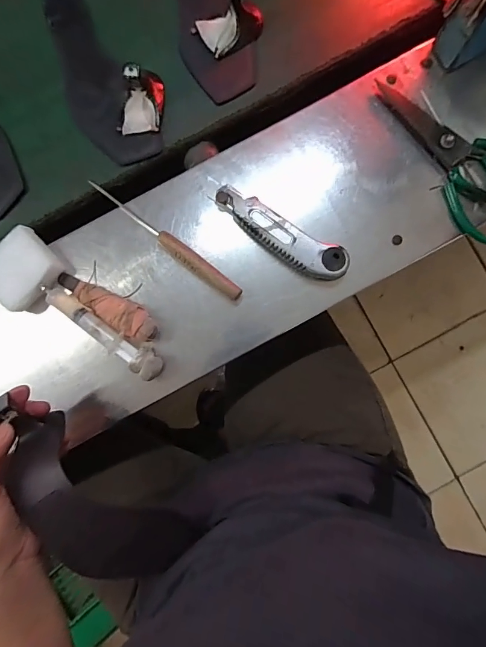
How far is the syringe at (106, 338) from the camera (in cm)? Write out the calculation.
Edges: (52, 288), (159, 373)
True size parallel to the image plane ≈ 13.5 cm
Size in pixels = √((159 - 52)² + (373 - 288)²) = 137 px
Focal length ≈ 380 px
Distance from the camera = focal length · true size / size in pixels = 380 · 13.5 / 137 = 37.4 cm
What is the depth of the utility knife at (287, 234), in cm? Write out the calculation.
Edges: (214, 197), (345, 273)
True size parallel to the image plane ≈ 15.3 cm
Size in pixels = √((345 - 214)² + (273 - 197)²) = 151 px
Distance from the camera = focal length · true size / size in pixels = 380 · 15.3 / 151 = 38.5 cm
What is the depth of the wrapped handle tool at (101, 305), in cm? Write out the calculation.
Edges: (65, 273), (150, 341)
True size parallel to the image plane ≈ 10.7 cm
Size in pixels = √((150 - 65)² + (341 - 273)²) = 109 px
Distance from the camera = focal length · true size / size in pixels = 380 · 10.7 / 109 = 37.3 cm
